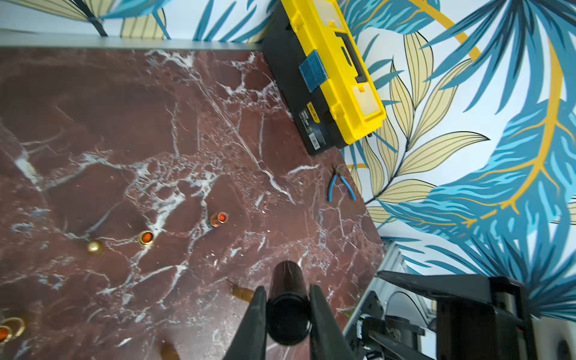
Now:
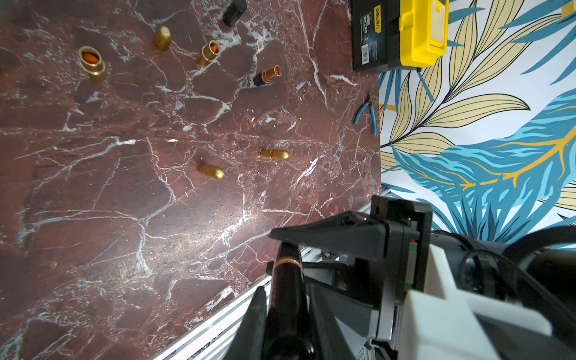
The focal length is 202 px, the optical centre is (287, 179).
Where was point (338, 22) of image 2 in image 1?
[281, 125]
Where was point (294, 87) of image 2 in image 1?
[253, 204]
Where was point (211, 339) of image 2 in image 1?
out of view
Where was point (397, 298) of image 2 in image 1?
out of view
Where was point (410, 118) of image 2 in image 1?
[383, 171]
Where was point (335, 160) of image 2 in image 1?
[322, 249]
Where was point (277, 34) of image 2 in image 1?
[221, 169]
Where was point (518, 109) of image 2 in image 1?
[479, 141]
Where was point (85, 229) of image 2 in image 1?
out of view
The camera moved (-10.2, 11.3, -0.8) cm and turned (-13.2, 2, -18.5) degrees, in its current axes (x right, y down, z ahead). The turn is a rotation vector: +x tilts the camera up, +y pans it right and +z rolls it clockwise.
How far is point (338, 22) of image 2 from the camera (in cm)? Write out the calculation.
Same point in image 1: (281, 125)
Lens distortion: small, but non-square pixels can throw off triangulation
Depth ~ 51.0 cm
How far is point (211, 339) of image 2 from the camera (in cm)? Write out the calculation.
Same point in image 1: out of view, so can't triangulate
Depth ~ 37.6 cm
